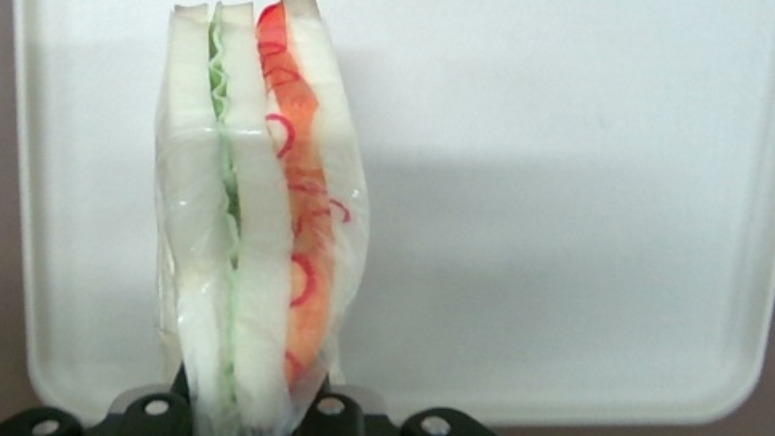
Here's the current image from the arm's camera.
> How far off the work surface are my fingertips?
The tips are 14.6 cm up.
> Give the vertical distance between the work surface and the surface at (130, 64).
It's 0.0 cm up.
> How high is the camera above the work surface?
It's 29.8 cm up.
